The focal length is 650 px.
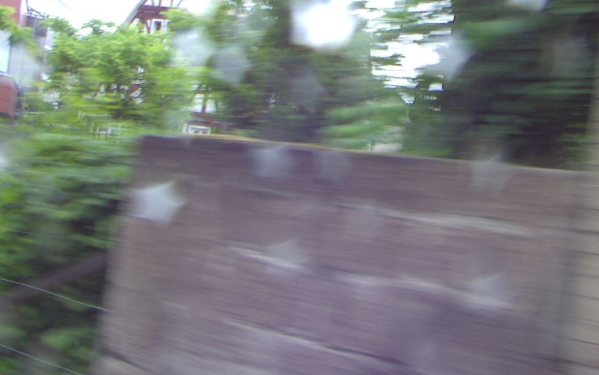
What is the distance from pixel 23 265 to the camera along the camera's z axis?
457 cm

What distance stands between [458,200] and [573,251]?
48 cm

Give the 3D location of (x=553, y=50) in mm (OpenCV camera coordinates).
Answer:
(1193, -615, 3085)

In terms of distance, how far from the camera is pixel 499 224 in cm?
254

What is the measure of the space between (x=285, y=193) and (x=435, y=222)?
0.76 m

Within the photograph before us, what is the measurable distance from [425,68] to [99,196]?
2.20m

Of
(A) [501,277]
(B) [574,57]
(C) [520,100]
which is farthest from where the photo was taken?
(C) [520,100]

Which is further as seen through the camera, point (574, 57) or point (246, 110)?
point (246, 110)

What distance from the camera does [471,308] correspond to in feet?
8.33

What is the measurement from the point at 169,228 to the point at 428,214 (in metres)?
1.46

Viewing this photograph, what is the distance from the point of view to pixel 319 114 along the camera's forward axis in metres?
6.14

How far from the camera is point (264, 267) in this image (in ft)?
10.3

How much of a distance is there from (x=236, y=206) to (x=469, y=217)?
1.17 metres

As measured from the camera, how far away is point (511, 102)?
129 inches

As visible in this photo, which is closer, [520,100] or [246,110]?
[520,100]

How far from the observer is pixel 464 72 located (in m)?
3.59

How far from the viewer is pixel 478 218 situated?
8.55ft

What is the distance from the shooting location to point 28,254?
4.37 metres

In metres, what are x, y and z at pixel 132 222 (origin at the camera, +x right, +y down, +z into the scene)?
(-0.93, 0.19, 3.64)

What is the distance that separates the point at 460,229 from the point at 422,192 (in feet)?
0.73

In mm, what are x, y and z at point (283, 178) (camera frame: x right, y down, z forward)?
(-73, -41, 3097)

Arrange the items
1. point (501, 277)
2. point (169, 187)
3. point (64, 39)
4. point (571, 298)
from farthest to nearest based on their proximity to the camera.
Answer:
point (64, 39) > point (169, 187) > point (501, 277) > point (571, 298)

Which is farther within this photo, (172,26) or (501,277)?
(172,26)
